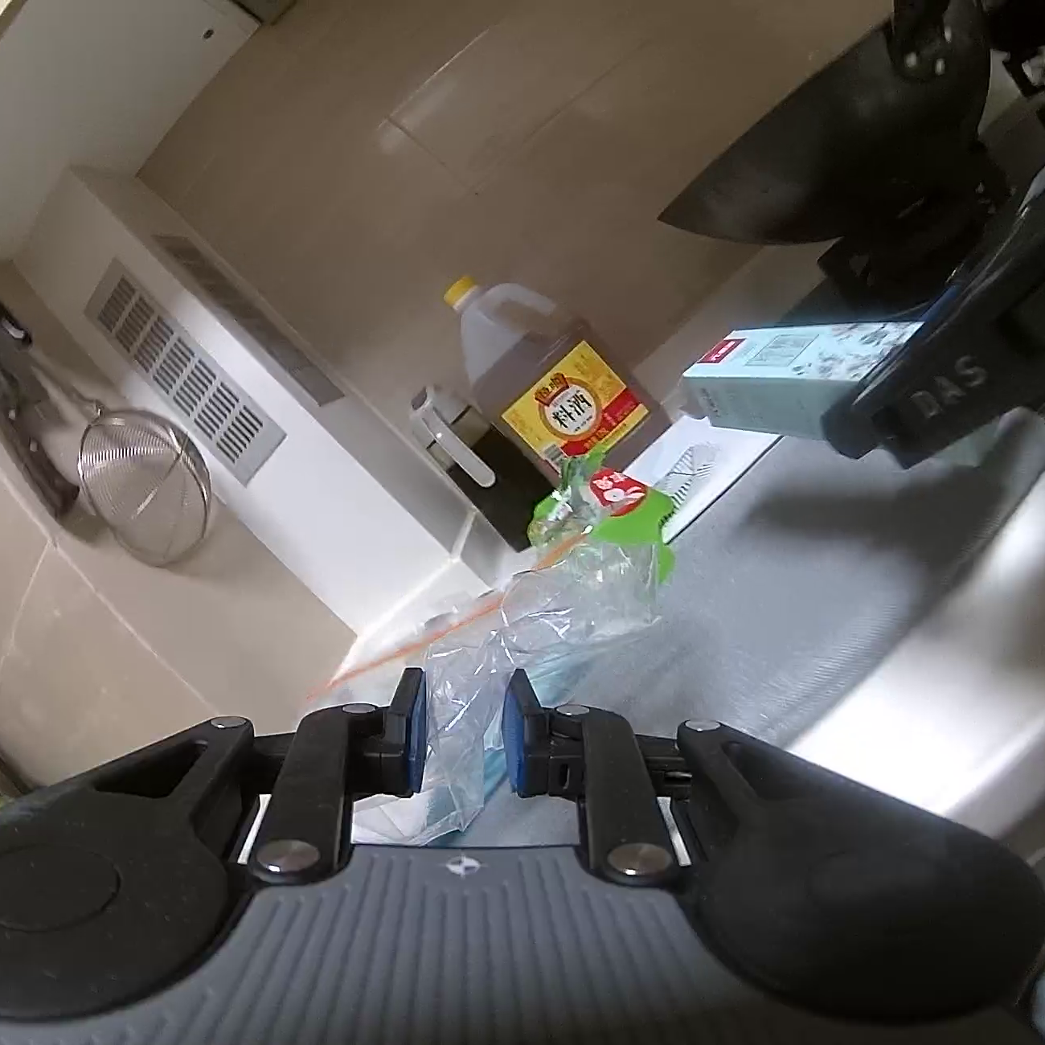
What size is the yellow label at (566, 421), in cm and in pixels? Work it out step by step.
Physical span ≈ 10.7 cm
Edges: (535, 451), (617, 375)
Span in pixels = √((617 − 535)² + (451 − 375)²) = 112 px
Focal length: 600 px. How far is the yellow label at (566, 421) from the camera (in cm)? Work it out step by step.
Distance = focal length × physical span ÷ span in pixels = 600 × 10.7 ÷ 112 = 57.3 cm
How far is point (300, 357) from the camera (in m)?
0.624
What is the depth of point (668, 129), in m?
0.524
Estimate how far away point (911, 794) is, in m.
0.118
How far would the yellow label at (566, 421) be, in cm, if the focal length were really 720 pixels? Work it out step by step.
Distance = focal length × physical span ÷ span in pixels = 720 × 10.7 ÷ 112 = 68.8 cm
